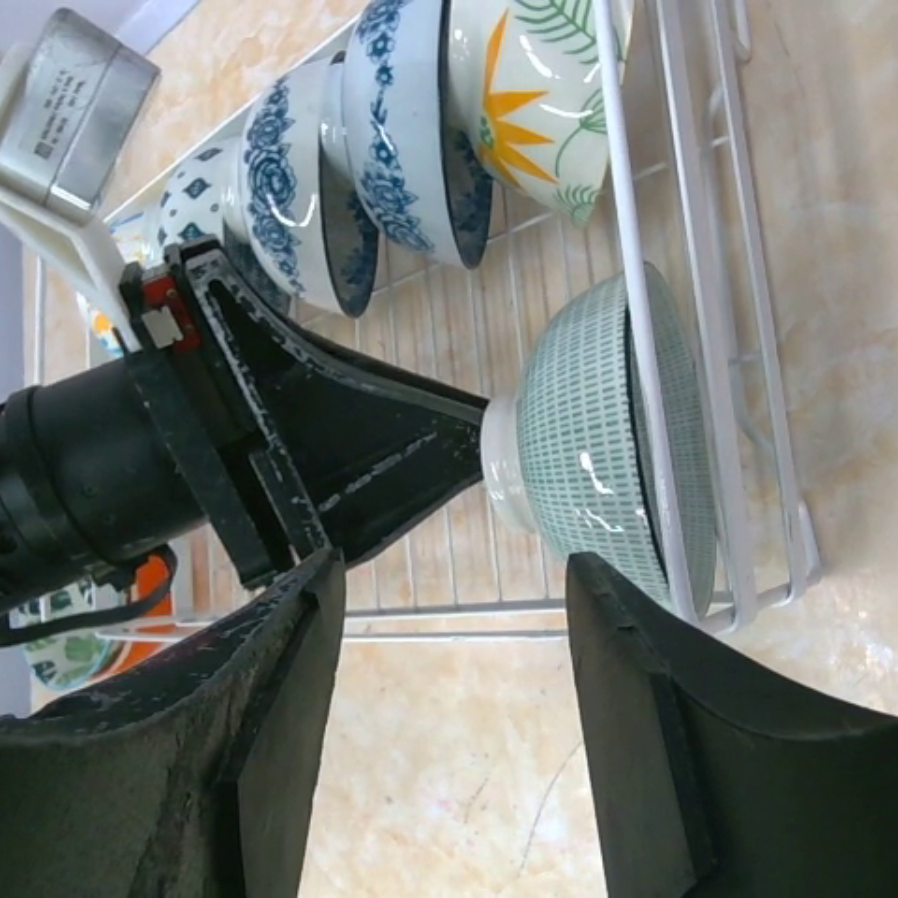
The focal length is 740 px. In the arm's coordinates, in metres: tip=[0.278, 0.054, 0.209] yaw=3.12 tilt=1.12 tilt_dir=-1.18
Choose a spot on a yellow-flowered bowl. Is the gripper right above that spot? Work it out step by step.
Yellow-flowered bowl: pixel (526, 94)
Where the gripper would land: (771, 540)
Gap right in the picture: about -0.029 m
Gap up in the picture: about 0.142 m
Picture right, in the arm's axes = (cos(yaw), sin(yaw)) = (cos(3.12), sin(3.12)) = (-1.000, 0.022)
Picture up, in the arm's axes = (-sin(yaw), cos(yaw)) = (-0.022, -1.000)
Move = gap right * picture right + gap up * picture up = -0.029 * (-1.000, 0.022) + 0.142 * (-0.022, -1.000) = (0.026, -0.143) m
Target = tip + move = (0.278, 0.054) + (0.026, -0.143) = (0.304, -0.089) m
Length of the move = sqrt(0.026^2 + (-0.143)^2) = 0.145 m
Lined up (within 0.02 m)? 0.145 >= 0.02, so no
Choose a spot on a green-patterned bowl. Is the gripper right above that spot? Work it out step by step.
Green-patterned bowl: pixel (580, 420)
Where the gripper would land: (771, 540)
Gap right in the picture: about -0.003 m
Gap up in the picture: about 0.034 m
Picture right, in the arm's axes = (cos(yaw), sin(yaw)) = (cos(3.12), sin(3.12)) = (-1.000, 0.022)
Picture up, in the arm's axes = (-sin(yaw), cos(yaw)) = (-0.022, -1.000)
Move = gap right * picture right + gap up * picture up = -0.003 * (-1.000, 0.022) + 0.034 * (-0.022, -1.000) = (0.002, -0.034) m
Target = tip + move = (0.278, 0.054) + (0.002, -0.034) = (0.280, 0.020) m
Length of the move = sqrt(0.002^2 + (-0.034)^2) = 0.034 m
Lined up (within 0.02 m)? 0.034 >= 0.02, so no
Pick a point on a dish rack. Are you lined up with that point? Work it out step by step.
Dish rack: pixel (464, 579)
Where the gripper would land: (771, 540)
Gap right in the picture: about -0.166 m
Gap up in the picture: about -0.024 m
Picture right, in the arm's axes = (cos(yaw), sin(yaw)) = (cos(3.12), sin(3.12)) = (-1.000, 0.022)
Picture up, in the arm's axes = (-sin(yaw), cos(yaw)) = (-0.022, -1.000)
Move = gap right * picture right + gap up * picture up = -0.166 * (-1.000, 0.022) + (-0.024) * (-0.022, -1.000) = (0.167, 0.020) m
Target = tip + move = (0.278, 0.054) + (0.167, 0.020) = (0.445, 0.074) m
Length of the move = sqrt(0.167^2 + 0.020^2) = 0.168 m
Lined up (within 0.02 m)? 0.168 >= 0.02, so no
